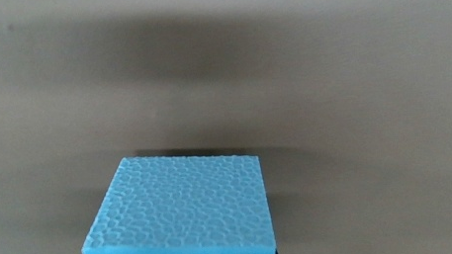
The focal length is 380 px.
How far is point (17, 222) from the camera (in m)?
0.183
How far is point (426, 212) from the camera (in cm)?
17.5
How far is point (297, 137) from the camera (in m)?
0.164
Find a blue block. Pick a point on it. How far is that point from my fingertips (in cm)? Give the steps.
Where the fingertips would meet: at (187, 250), depth ≈ 16.4 cm
Blue block: at (179, 250), depth ≈ 11.6 cm
Ahead = object depth - fingertip depth = 11.6 - 16.4 = -4.8 cm
Right of the fingertips ≈ 0.1 cm
Down from the fingertips ≈ -1.8 cm
Distance = √(ahead² + right² + down²) = √((-4.8)² + 0.1² + (-1.8)²) = 5.1 cm
